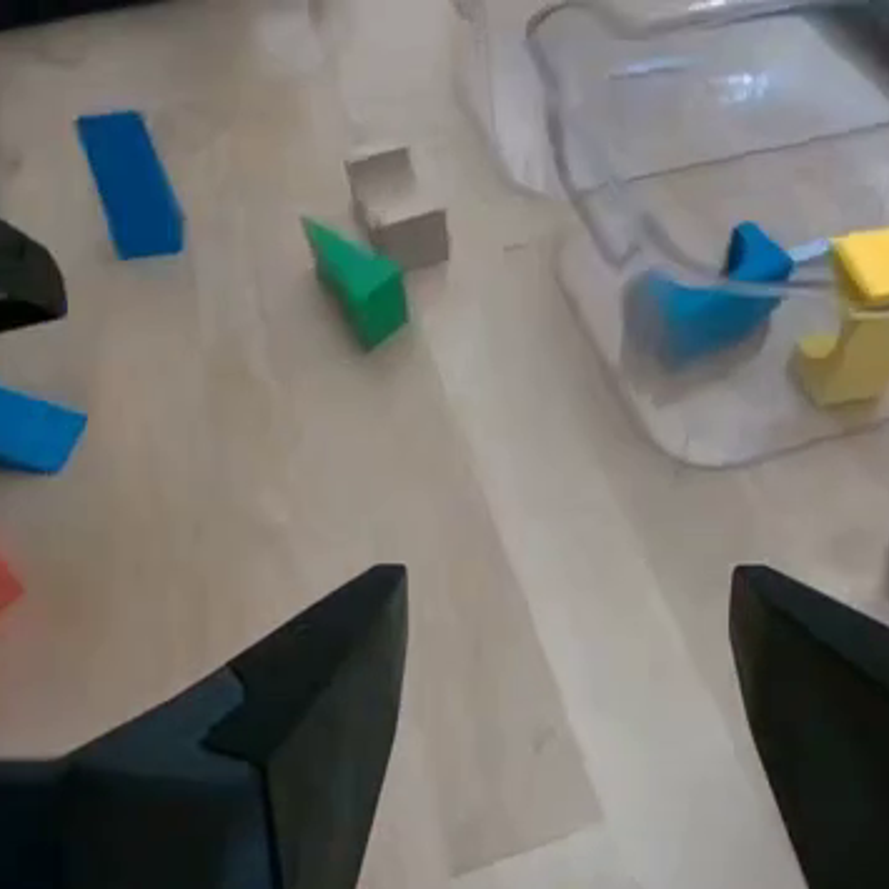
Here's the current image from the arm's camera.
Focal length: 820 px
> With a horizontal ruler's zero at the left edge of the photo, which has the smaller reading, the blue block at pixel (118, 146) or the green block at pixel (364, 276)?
the blue block
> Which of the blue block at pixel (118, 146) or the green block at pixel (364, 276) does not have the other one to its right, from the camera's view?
the green block
